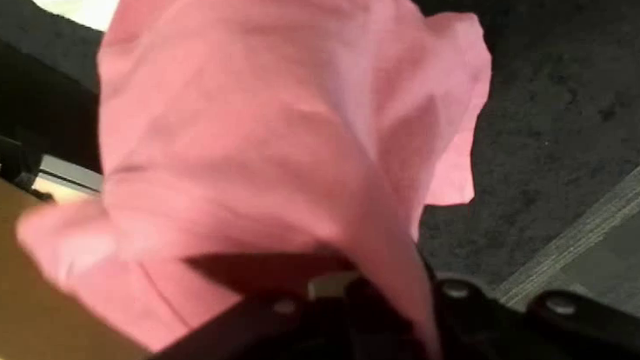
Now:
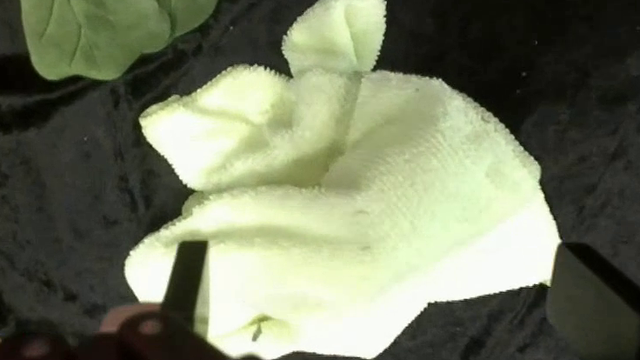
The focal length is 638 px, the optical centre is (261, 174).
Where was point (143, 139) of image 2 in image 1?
out of view
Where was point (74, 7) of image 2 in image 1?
out of view
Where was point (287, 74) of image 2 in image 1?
out of view
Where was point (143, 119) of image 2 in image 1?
out of view
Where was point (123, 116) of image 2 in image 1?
out of view
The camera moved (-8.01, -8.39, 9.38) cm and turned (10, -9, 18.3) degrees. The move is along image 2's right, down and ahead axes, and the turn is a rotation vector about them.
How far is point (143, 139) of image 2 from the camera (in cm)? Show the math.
Match in image 1: out of view, so can't triangulate
Depth ≈ 28.8 cm
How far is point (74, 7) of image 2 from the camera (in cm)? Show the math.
Match in image 1: out of view, so can't triangulate
Depth ≈ 24.1 cm
